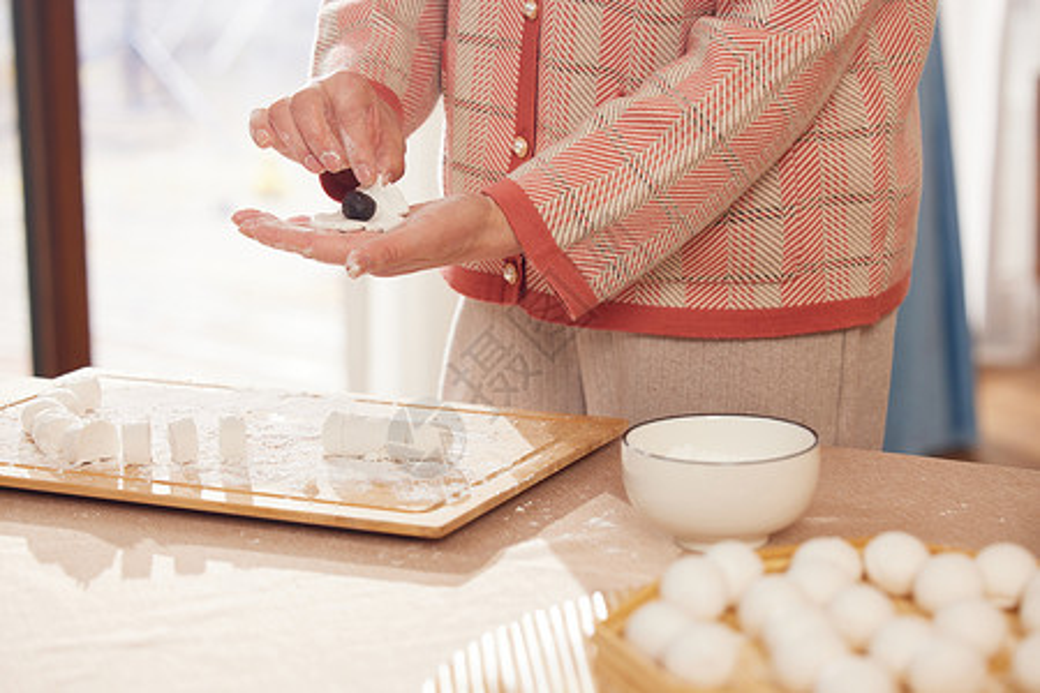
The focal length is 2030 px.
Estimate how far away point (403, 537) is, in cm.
129.8
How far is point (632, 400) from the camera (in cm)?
159.9
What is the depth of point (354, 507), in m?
1.312
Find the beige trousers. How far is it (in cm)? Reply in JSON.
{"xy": [673, 373], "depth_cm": 157.1}
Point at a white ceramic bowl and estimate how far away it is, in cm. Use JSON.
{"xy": [719, 474], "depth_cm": 121.3}
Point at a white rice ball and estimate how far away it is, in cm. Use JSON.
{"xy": [974, 624], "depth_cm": 104.9}
